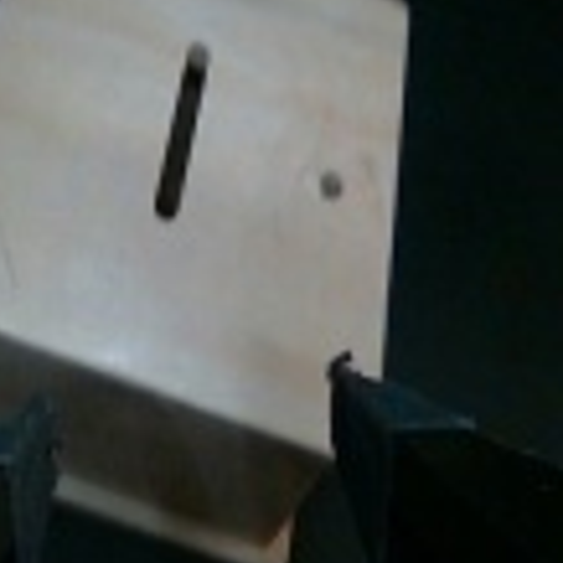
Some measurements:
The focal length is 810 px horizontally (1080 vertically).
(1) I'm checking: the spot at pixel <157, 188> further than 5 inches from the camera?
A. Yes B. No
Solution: A
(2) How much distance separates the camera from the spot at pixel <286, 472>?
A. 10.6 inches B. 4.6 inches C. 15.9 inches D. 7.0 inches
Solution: A
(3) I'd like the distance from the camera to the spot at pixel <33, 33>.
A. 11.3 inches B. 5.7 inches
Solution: A
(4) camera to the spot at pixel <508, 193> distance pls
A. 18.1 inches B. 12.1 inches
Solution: A
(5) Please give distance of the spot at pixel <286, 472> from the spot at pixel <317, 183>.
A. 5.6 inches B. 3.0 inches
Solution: B
